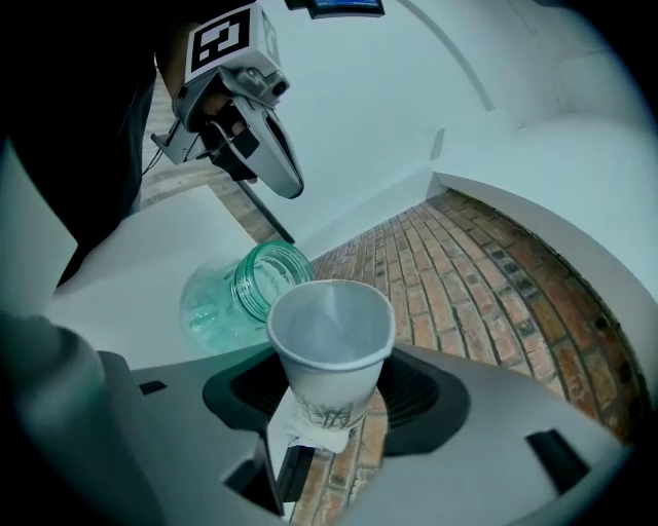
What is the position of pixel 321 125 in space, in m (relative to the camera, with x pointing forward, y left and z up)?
(0.898, 0.065, 0.997)

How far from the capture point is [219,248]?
1.005ft

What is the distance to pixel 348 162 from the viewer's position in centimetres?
98.6

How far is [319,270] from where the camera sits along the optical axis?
43.38 inches

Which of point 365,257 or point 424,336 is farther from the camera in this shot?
point 365,257

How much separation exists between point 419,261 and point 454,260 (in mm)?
128

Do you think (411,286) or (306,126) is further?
(306,126)

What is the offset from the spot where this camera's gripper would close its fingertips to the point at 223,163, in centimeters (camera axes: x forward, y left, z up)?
(1.9, 10.3, 15.7)

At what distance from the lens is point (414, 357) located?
0.061 meters

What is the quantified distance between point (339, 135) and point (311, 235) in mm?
828

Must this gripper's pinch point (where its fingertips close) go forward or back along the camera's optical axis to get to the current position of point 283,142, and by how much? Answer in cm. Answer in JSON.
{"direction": "forward", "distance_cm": 3.0}

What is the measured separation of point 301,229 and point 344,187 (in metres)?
0.527

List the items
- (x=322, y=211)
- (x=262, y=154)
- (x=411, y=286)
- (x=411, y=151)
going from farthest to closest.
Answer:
(x=322, y=211) > (x=411, y=151) > (x=411, y=286) > (x=262, y=154)

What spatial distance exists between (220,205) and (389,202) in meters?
1.014

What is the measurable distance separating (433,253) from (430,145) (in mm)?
818

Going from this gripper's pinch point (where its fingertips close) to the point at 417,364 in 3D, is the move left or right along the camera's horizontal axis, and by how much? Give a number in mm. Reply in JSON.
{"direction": "right", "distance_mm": 45}

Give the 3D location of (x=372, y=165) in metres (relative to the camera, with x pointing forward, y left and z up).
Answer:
(0.946, -0.291, 0.679)

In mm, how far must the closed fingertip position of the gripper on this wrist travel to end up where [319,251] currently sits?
1297

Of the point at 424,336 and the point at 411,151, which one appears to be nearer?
the point at 424,336

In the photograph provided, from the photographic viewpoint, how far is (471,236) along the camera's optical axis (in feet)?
1.414

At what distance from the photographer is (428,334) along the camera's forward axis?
31.5cm

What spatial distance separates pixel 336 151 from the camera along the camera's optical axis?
967 millimetres

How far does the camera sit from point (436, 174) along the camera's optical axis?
780 mm

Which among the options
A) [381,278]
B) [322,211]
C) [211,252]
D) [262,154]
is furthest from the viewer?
[322,211]

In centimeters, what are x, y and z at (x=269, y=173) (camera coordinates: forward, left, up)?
(11.0, 4.9, 7.4)

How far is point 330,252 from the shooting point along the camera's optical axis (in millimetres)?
1277

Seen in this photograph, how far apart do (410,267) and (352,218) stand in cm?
73.4
